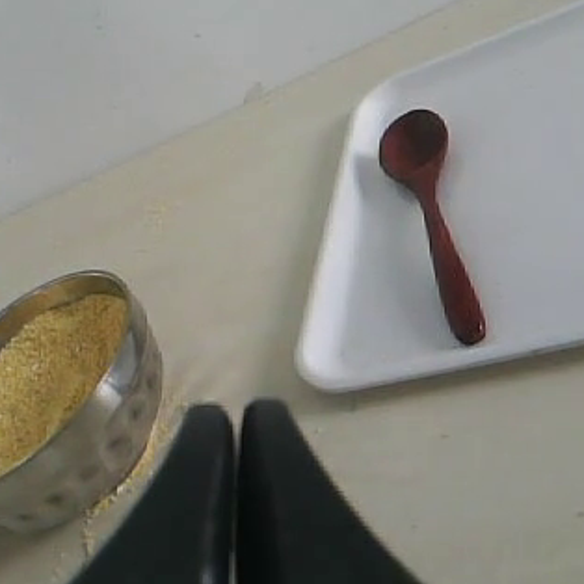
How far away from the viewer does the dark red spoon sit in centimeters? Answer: 50.7
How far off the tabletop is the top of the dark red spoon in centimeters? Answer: 1.9
